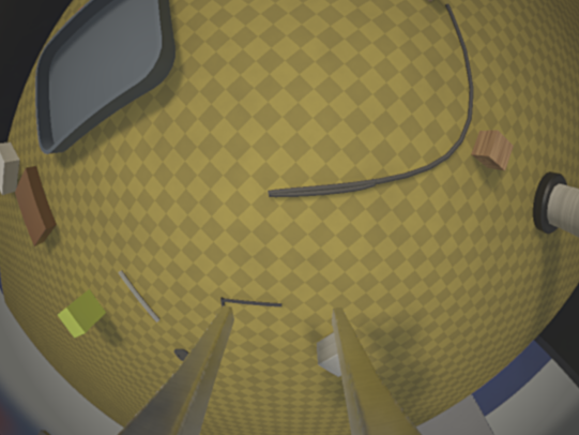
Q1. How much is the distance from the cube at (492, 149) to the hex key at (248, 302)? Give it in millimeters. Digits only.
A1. 297

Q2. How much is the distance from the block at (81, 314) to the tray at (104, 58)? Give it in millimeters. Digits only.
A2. 348

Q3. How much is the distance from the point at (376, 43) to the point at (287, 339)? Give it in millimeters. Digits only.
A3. 335

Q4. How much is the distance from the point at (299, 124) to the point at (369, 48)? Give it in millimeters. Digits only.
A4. 102

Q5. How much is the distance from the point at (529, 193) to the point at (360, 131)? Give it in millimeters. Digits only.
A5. 257

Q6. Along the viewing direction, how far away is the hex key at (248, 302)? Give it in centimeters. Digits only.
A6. 24.6

